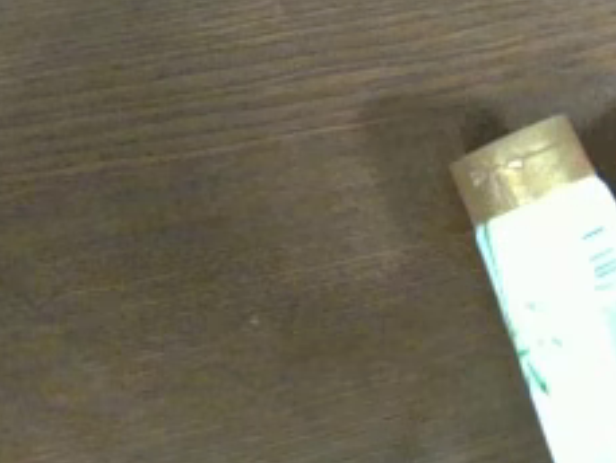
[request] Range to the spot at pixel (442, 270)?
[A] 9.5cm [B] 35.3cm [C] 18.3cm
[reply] B
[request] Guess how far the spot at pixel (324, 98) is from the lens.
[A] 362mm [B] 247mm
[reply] A
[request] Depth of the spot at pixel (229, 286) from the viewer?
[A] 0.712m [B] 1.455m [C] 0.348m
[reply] C
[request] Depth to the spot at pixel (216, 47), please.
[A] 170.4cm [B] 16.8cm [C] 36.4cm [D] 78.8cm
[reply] C
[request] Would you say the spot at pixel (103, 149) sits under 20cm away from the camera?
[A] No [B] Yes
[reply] A
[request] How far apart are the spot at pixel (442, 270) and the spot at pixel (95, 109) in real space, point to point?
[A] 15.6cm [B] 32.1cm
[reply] A
